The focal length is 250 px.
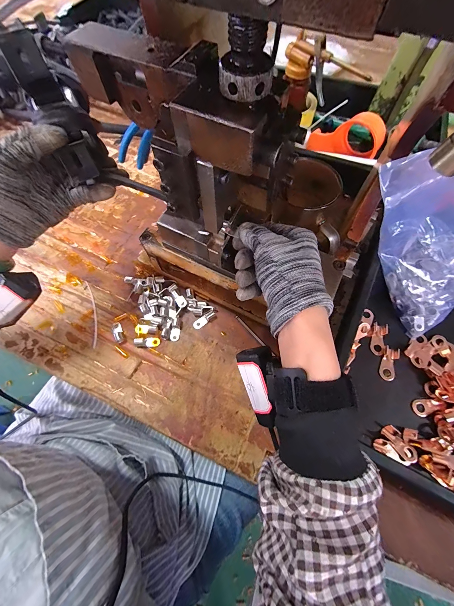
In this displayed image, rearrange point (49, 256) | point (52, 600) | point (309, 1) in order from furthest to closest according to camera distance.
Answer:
point (49, 256), point (52, 600), point (309, 1)

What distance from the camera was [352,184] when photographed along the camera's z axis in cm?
39.2

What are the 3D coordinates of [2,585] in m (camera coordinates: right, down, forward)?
(-0.127, 0.160, 0.139)

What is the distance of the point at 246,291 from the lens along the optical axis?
232mm

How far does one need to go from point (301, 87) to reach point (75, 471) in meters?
0.620

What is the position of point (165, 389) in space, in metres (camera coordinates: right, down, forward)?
(-0.078, 0.110, 0.311)

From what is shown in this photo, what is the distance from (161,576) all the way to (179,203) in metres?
0.437

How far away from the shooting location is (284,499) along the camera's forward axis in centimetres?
15.6

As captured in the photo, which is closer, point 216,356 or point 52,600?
point 52,600

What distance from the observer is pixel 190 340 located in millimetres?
337

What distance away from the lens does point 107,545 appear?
0.188 m

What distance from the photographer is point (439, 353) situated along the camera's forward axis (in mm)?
316

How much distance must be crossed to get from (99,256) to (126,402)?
229 millimetres

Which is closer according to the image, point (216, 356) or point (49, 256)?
point (216, 356)

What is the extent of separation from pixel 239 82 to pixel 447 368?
0.375m

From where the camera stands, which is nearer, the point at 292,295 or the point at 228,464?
the point at 292,295

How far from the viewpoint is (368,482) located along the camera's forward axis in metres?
0.154

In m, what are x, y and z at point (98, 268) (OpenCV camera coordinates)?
(-0.202, -0.054, 0.385)

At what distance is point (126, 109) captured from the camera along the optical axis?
21.1cm

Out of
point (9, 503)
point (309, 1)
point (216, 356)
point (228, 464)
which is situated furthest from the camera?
point (216, 356)

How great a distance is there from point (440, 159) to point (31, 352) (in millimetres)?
484

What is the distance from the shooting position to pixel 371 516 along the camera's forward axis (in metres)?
0.155

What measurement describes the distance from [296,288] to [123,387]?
25.5cm
